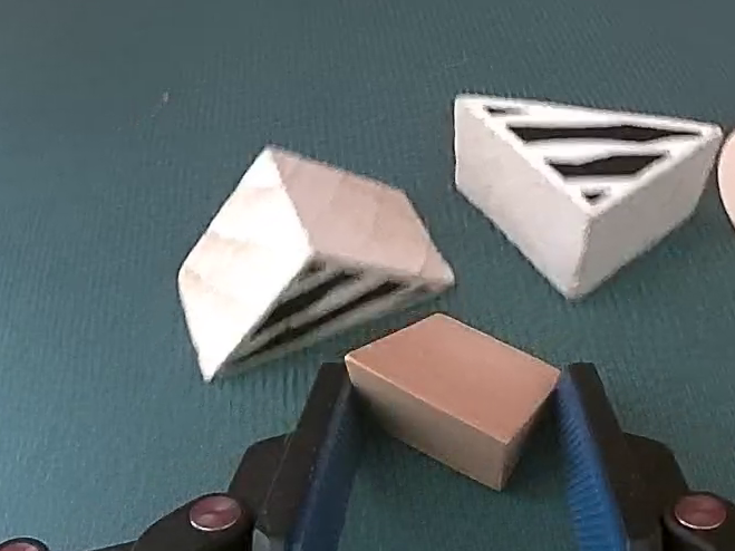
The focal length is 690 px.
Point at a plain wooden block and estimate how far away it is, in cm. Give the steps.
Location: (457, 393)
Edges: (362, 348), (529, 430)
Apparent size = sqrt((529 - 362)^2 + (430 - 348)^2) = 186 px
Real size ≈ 3.1 cm
Distance = focal length * real size / apparent size = 690 * 3.1 / 186 = 11.5 cm
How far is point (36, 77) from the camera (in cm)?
19.8
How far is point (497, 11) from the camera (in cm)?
22.0
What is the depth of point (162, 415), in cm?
12.8
